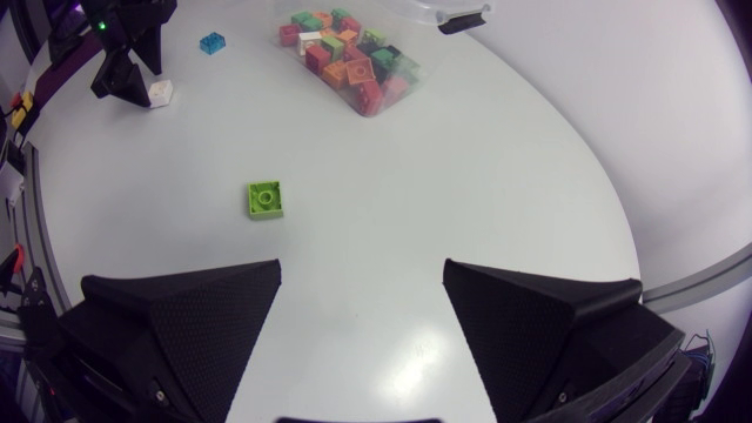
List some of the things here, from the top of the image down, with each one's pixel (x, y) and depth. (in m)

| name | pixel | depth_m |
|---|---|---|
| lime green toy brick | [337, 14] | 0.231 |
| red toy brick | [349, 22] | 0.230 |
| lime green toy brick | [313, 24] | 0.268 |
| red toy brick | [288, 33] | 0.314 |
| lime green toy brick | [371, 34] | 0.224 |
| orange toy brick | [348, 37] | 0.248 |
| blue toy brick | [213, 42] | 0.318 |
| lime green toy brick | [333, 45] | 0.275 |
| orange toy brick | [350, 52] | 0.264 |
| clear plastic container | [374, 54] | 0.244 |
| red toy brick | [317, 58] | 0.314 |
| lime green toy brick | [384, 58] | 0.239 |
| orange toy brick | [360, 71] | 0.277 |
| orange toy brick | [334, 74] | 0.314 |
| red toy brick | [394, 87] | 0.287 |
| red toy brick | [370, 95] | 0.296 |
| lime green toy brick | [264, 197] | 0.250 |

